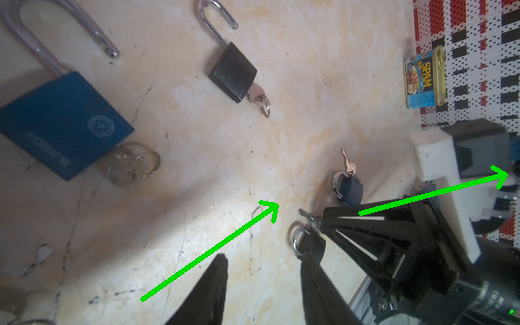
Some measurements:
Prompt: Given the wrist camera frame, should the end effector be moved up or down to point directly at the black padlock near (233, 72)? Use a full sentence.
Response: To face the black padlock near (233, 72) head-on, the arm should shift in its camera frame up.

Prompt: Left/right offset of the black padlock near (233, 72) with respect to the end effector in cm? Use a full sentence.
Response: The lateral shift required before the jaws line up with the black padlock near (233, 72) is 2.0 centimeters to the left.

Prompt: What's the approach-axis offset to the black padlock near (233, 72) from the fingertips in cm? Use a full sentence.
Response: In the pointing direction, the distance still to close between the jaws and the black padlock near (233, 72) is 8.7 centimeters.

